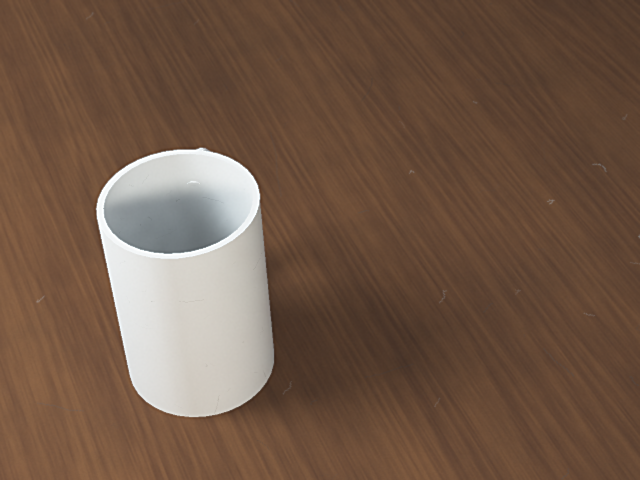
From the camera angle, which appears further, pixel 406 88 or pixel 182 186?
pixel 406 88

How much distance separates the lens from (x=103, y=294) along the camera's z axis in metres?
0.738

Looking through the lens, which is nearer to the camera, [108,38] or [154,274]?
[154,274]

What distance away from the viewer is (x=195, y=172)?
657mm

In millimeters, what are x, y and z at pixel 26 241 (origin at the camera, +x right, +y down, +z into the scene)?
(-168, 1, 772)

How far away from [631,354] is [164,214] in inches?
9.82

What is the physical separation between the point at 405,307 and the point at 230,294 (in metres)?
0.132

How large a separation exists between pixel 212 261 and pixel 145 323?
0.175 feet

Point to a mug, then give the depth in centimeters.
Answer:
[194, 297], 61.5 centimeters

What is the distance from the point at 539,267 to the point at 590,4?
10.34 inches

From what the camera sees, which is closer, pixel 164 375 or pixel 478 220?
pixel 164 375

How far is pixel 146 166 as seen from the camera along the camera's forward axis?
0.649 meters

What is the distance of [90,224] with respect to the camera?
0.780 m

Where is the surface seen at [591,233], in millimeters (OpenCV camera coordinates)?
(153, -4, 759)

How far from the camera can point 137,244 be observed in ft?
2.208

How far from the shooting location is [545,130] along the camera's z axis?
0.826 metres

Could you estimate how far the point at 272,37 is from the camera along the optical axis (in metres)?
0.910

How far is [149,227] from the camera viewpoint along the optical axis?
673 mm
